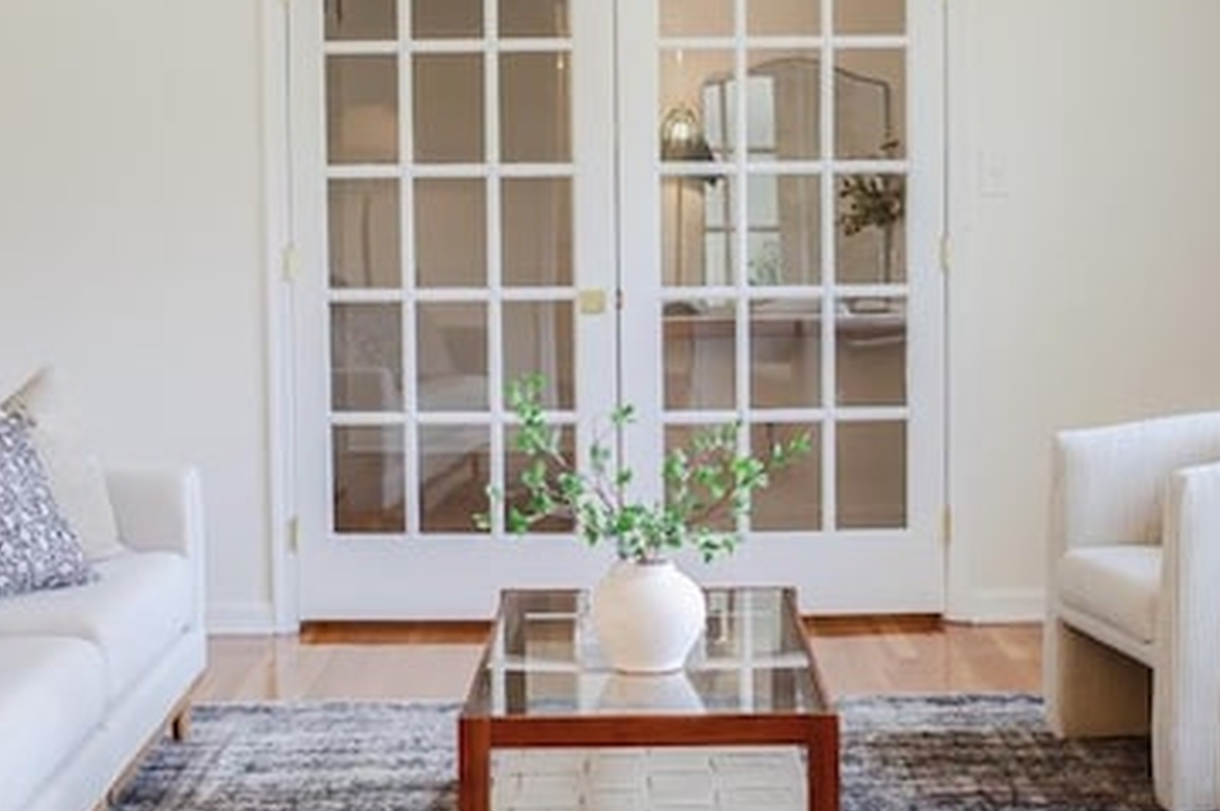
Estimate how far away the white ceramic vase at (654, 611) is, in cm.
362.7
